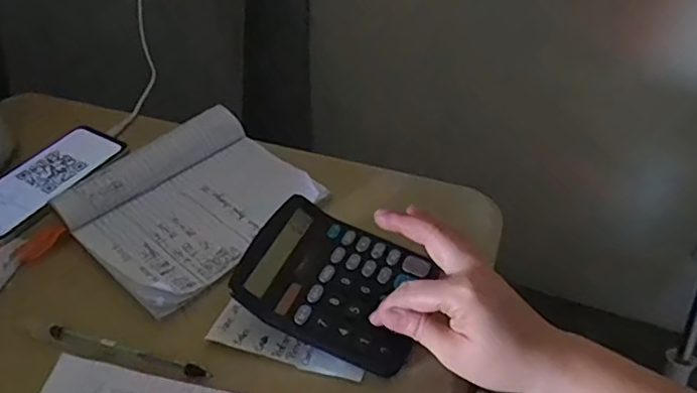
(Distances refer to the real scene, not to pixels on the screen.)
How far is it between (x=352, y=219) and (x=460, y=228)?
0.335ft

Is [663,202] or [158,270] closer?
[158,270]

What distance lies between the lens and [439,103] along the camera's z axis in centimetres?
120.7

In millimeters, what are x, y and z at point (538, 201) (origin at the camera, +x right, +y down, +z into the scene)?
(403, 10, 1255)

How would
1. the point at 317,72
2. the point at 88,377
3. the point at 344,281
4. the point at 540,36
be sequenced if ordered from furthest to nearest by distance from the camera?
1. the point at 317,72
2. the point at 540,36
3. the point at 344,281
4. the point at 88,377

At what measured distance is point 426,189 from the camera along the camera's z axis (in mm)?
569

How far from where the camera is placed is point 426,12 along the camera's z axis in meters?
1.104

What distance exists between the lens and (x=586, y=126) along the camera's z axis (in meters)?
1.109

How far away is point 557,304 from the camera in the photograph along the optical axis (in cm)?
132.6

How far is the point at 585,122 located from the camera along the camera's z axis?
1.105 meters

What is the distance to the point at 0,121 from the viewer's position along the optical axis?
59.5cm

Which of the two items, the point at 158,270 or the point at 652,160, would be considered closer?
the point at 158,270

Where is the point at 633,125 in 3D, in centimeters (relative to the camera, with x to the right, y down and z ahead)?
(50.8, -12.7, 105.4)

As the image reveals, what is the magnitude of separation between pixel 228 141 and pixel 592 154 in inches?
31.37

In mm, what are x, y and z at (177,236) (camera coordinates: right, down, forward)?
(-154, 36, 531)

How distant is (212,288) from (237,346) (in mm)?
66

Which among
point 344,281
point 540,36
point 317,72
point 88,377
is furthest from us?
point 317,72

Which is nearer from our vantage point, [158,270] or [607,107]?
[158,270]

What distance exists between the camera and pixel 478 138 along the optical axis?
1228mm

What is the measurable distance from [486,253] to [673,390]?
0.623 ft

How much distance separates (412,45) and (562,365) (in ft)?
2.816

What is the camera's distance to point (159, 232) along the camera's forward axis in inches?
21.07

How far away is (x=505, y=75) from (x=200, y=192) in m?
0.749
